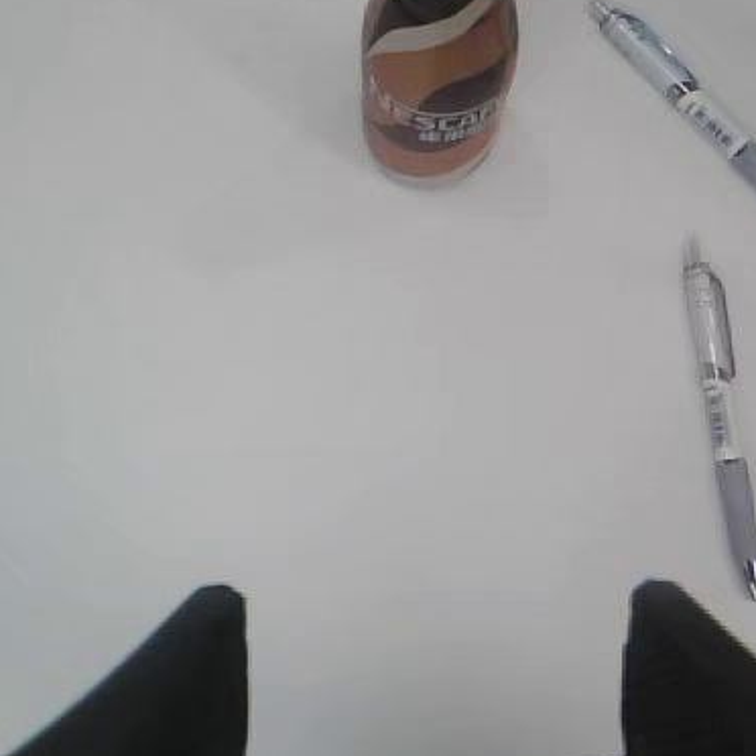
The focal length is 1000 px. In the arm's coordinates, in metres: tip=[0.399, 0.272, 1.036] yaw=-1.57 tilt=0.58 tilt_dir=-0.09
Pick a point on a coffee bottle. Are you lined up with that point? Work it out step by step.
Coffee bottle: pixel (439, 17)
Spot straight below the gripper: (384, 620)
Gap right in the image ≈ 0.012 m
Gap up in the image ≈ 0.189 m
Image right, in the arm's axes = (cos(yaw), sin(yaw)) = (cos(-1.57), sin(-1.57)) = (0.001, -1.000)
Image up, in the arm's axes = (-sin(yaw), cos(yaw)) = (1.000, 0.001)
Move = gap right × image right + gap up × image up = 0.012 × (0.001, -1.000) + 0.189 × (1.000, 0.001) = (0.189, -0.012) m
New position = tip + move = (0.399, 0.272) + (0.189, -0.012) = (0.588, 0.260) m
Distance to move = √(0.189² + (-0.012)²) = 0.189 m
Lined up (within 0.02 m)? 0.189 ≥ 0.02, so no
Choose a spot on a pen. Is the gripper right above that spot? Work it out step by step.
Pen: pixel (647, 49)
Spot straight below the gripper: (384, 620)
Gap right in the image ≈ 0.111 m
Gap up in the image ≈ 0.246 m
Image right, in the arm's axes = (cos(yaw), sin(yaw)) = (cos(-1.57), sin(-1.57)) = (0.001, -1.000)
Image up, in the arm's axes = (-sin(yaw), cos(yaw)) = (1.000, 0.001)
Move = gap right × image right + gap up × image up = 0.111 × (0.001, -1.000) + 0.246 × (1.000, 0.001) = (0.246, -0.111) m
New position = tip + move = (0.399, 0.272) + (0.246, -0.111) = (0.645, 0.161) m
Distance to move = √(0.246² + (-0.111)²) = 0.270 m
Lined up (within 0.02 m)? 0.270 ≥ 0.02, so no
